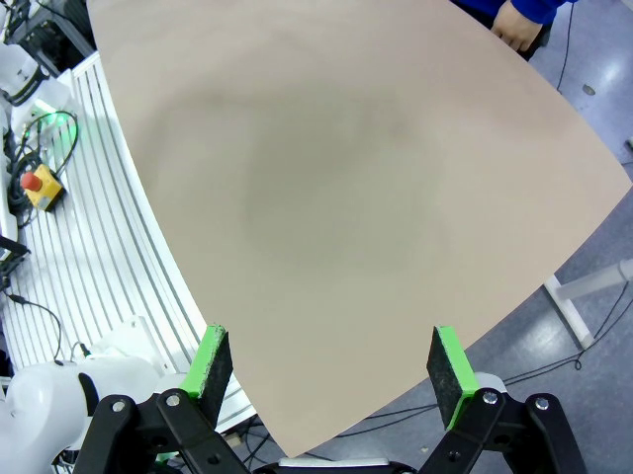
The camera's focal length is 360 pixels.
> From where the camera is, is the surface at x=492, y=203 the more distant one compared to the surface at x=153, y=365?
No.
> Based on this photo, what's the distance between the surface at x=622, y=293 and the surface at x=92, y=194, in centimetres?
I get 185.4 cm.
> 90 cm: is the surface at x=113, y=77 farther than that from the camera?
No.
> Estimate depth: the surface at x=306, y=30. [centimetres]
The camera is 50.9 cm from the surface at x=306, y=30.
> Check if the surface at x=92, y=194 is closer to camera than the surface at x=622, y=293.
Yes.
